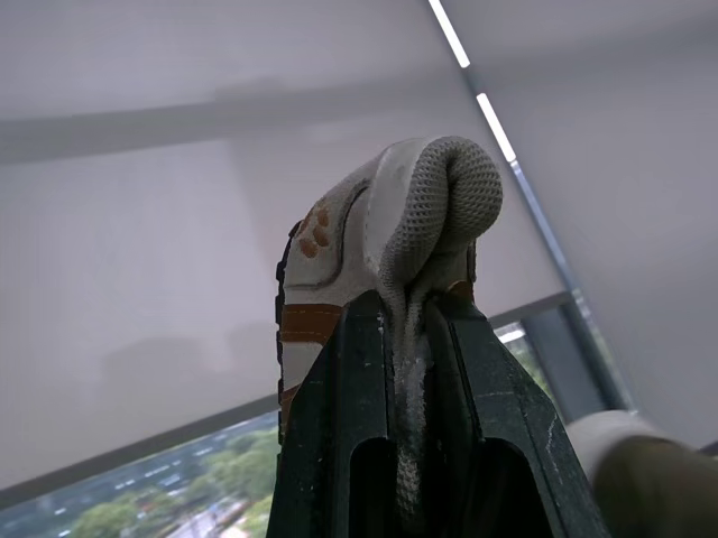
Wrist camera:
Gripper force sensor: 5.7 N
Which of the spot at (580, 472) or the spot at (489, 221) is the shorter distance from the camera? The spot at (580, 472).
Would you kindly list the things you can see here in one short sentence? I can see a pale shoe with brown details, dark gripper jaws, window blinds, strips of light, trees outside and a blurry white and olive object.
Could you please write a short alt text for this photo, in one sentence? A dark gripper holds up a pale grey shoe with brown trim in front of windows with lowered blinds.
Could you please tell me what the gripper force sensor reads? It reads 5.7 N.
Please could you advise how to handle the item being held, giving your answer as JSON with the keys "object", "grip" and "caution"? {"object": "shoe", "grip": "gentle but firm", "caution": "the soft mesh is already folding between the jaws, so avoid squeezing harder than needed"}
